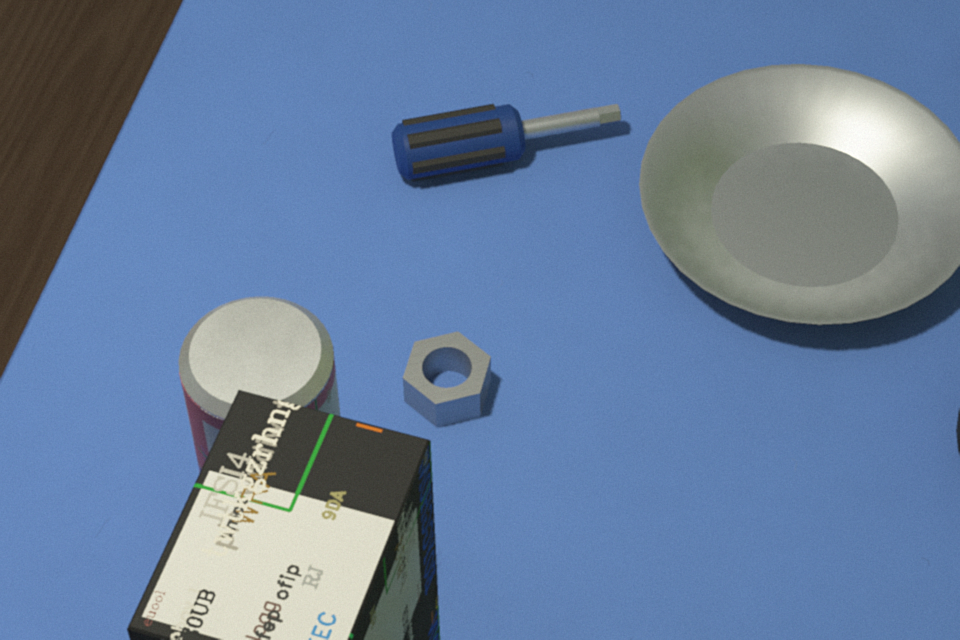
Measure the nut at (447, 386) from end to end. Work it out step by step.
Real span: about 3.7 cm
Edges: (447, 334), (447, 424)
Span in the image = 424 - 334 = 90 px
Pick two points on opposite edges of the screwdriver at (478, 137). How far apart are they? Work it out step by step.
Real span: about 10.2 cm
Edges: (394, 153), (620, 112)
Span in the image = sqrt((620 - 394)^2 + (153 - 112)^2) = 230 px
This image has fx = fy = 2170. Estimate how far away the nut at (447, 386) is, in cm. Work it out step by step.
Distance = focal length * real span / span in the image = 2170 * 3.7 / 90 = 89.2 cm
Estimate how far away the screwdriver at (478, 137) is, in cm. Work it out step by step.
Distance = focal length * real span / span in the image = 2170 * 10.2 / 230 = 96.2 cm
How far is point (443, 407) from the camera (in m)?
0.869
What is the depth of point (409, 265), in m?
0.929
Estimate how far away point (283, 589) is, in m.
0.644
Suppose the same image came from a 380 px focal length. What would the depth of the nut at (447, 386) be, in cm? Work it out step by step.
Distance = focal length * real span / span in the image = 380 * 3.7 / 90 = 15.6 cm
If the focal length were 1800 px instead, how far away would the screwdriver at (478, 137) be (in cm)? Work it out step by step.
Distance = focal length * real span / span in the image = 1800 * 10.2 / 230 = 79.8 cm
